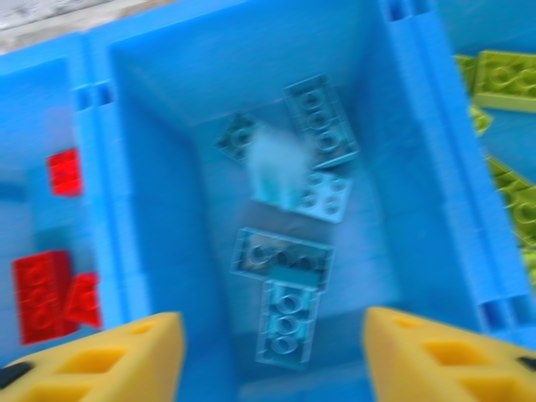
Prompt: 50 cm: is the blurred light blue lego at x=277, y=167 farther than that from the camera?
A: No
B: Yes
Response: A: No

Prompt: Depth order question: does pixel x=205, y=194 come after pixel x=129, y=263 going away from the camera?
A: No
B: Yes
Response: B: Yes

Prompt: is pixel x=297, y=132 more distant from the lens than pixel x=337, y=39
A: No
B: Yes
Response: B: Yes

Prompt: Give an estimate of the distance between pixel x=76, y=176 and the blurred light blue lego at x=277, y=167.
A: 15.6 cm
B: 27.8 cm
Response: A: 15.6 cm

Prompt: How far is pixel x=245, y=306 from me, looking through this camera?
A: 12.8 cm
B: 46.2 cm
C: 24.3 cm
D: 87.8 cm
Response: C: 24.3 cm

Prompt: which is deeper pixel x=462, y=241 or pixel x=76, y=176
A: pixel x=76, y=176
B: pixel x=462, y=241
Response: A: pixel x=76, y=176

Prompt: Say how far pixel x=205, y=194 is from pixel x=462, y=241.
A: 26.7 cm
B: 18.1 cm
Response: B: 18.1 cm

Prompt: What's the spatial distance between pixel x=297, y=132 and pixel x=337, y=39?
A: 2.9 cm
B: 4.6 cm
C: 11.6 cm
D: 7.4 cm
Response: D: 7.4 cm

